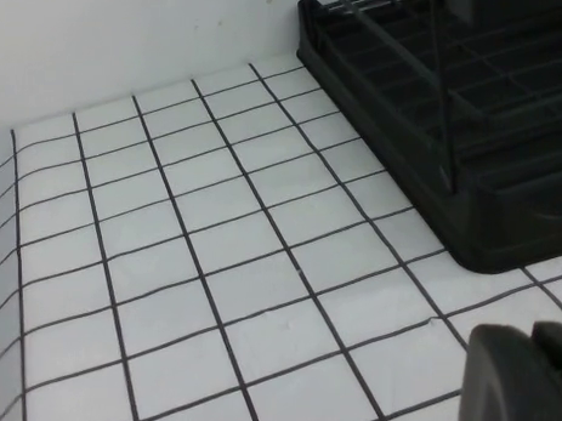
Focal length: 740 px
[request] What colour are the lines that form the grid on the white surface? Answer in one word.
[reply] Black
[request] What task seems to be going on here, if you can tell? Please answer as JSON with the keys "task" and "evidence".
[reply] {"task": "unclear, perhaps approaching or working near the black rack", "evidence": "a black rack-like object stands on a white surface with a dark grid, and nothing is clearly being held"}
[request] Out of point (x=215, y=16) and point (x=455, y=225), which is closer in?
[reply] Point (x=455, y=225).
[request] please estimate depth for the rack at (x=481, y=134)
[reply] Roughly 44.0 centimetres.
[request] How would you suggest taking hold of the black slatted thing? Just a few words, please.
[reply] Grip its outer rim gently.
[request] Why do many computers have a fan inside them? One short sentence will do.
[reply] The fan moves air over hot parts so they don't overheat.
